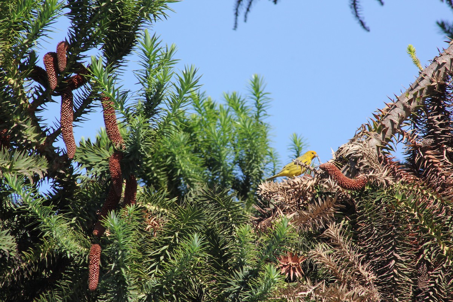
The true length of the elongated brown cone at column 68, row 122, not its pixel size, is 15 centimetres.
A gripper closing on the elongated brown cone at column 68, row 122 needs an opening of about 3 centimetres.
In this image, the depth of the elongated brown cone at column 68, row 122 is roughly 134 centimetres.
